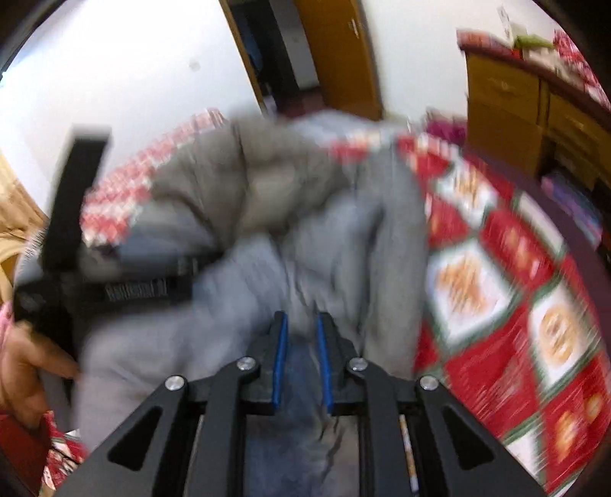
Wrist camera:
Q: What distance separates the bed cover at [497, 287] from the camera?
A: Approximately 146 mm.
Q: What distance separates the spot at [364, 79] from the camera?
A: Approximately 1484 mm.
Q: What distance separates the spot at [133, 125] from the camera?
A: Approximately 1492 mm.
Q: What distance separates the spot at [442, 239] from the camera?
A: Approximately 191 mm.
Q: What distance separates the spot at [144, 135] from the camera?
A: Approximately 1608 mm.
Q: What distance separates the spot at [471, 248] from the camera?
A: Approximately 175 mm.
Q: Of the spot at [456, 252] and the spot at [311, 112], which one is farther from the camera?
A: The spot at [311, 112].
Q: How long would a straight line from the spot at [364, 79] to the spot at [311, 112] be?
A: Approximately 933 mm.
